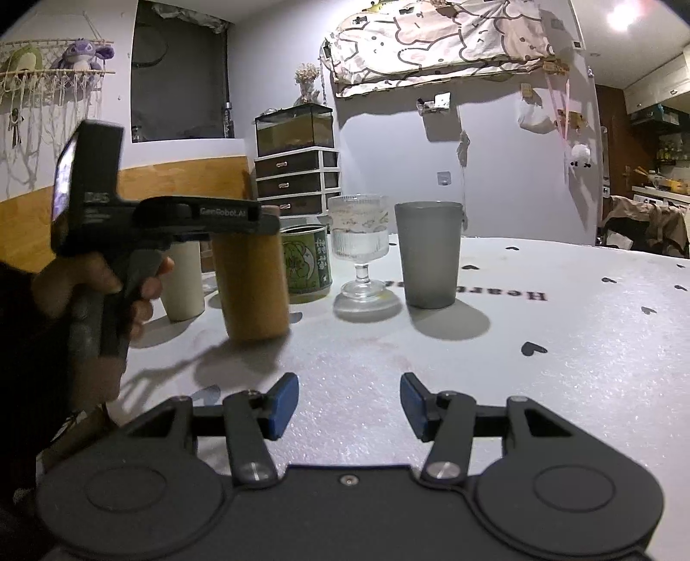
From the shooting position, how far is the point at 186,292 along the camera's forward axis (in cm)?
36.3

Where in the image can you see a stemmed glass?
(360,255)

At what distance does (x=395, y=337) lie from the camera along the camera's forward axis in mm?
296

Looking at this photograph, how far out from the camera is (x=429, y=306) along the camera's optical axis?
34.6 centimetres

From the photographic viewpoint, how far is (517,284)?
0.39m

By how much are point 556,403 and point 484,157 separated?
1173 millimetres

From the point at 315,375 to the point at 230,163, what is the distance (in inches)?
60.84

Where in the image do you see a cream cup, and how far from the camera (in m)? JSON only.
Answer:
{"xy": [185, 281], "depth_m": 0.357}

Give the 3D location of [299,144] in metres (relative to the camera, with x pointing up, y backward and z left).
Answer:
(0.643, -1.206, 0.218)

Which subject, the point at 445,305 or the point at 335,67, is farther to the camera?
the point at 335,67

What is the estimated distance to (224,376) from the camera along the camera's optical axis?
253mm

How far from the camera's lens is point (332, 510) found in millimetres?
47

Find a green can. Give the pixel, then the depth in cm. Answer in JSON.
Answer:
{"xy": [306, 263], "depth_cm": 41.6}

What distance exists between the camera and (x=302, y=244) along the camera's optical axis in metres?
0.41

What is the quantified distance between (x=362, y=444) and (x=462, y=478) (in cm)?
13.5

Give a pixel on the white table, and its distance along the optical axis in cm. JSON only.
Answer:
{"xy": [560, 345], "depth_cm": 24.4}

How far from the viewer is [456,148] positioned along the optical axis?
112.9cm

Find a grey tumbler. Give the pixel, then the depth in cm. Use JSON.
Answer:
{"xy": [427, 255], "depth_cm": 32.5}

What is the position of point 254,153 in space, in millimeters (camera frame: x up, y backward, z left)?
(772, -1519, 520)

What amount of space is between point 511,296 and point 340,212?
0.23 m

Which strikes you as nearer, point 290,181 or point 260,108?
point 290,181

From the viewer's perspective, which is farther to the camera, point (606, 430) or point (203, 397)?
point (203, 397)
